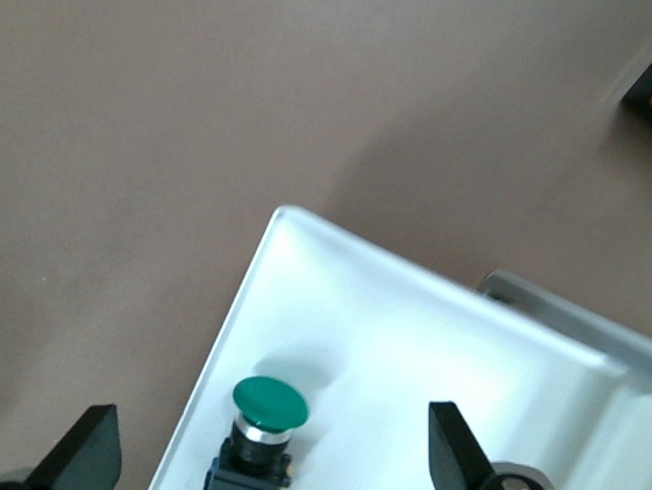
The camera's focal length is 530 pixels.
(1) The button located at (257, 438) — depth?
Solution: 24.9 centimeters from the camera.
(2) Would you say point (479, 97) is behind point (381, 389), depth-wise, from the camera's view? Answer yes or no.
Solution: Yes
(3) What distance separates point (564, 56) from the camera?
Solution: Close to 33.7 centimeters.
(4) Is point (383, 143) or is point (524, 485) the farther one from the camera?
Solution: Looks like point (383, 143).
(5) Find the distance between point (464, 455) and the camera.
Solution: I'd estimate 12.3 centimeters.
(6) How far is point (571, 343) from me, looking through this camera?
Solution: 28.6 centimeters from the camera.
